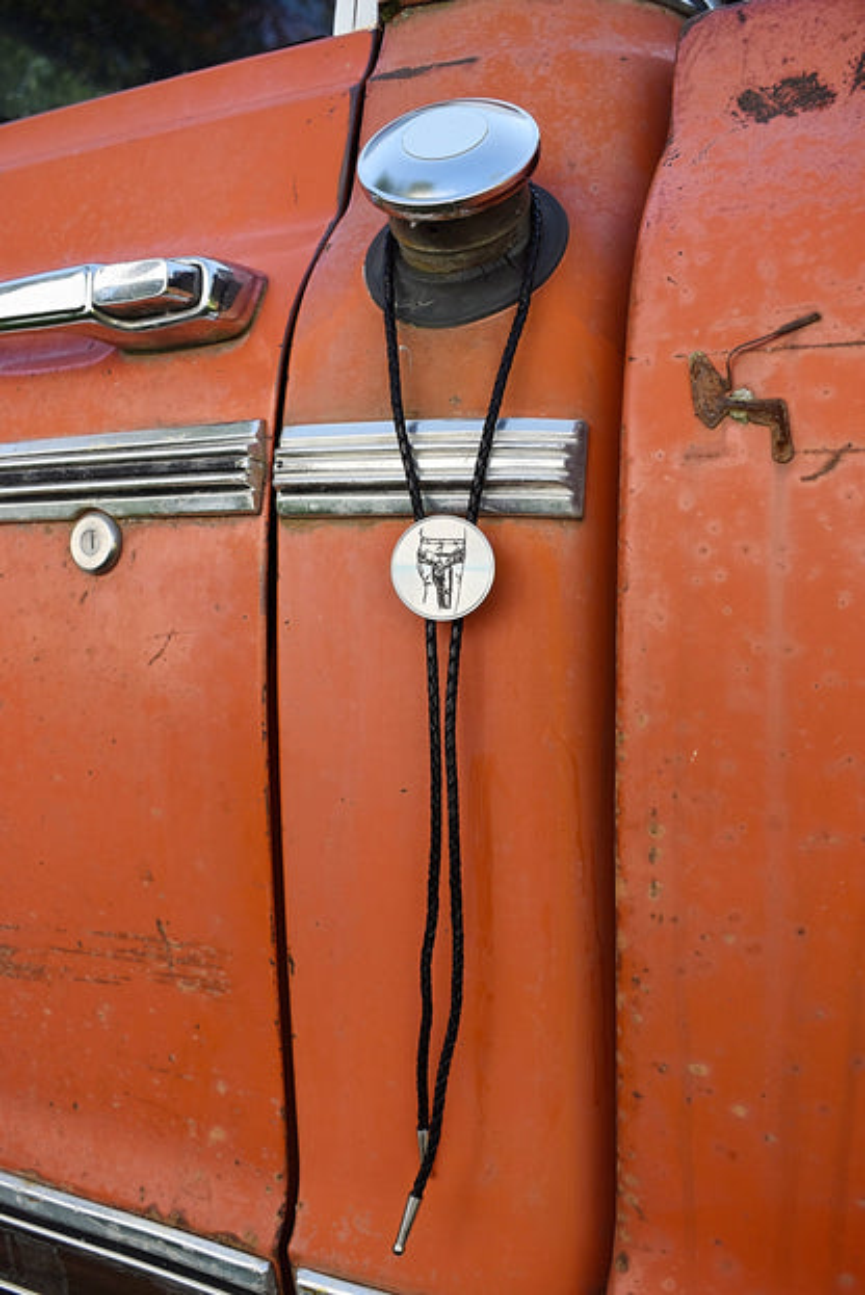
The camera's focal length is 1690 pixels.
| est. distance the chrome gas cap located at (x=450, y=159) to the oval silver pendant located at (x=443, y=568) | 16.6 cm |
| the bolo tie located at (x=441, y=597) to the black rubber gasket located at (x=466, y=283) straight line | 13.9 cm |
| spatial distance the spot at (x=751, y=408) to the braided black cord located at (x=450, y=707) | 16.7 cm |
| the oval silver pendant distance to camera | 68.2 cm |
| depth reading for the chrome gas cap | 68.3 cm |
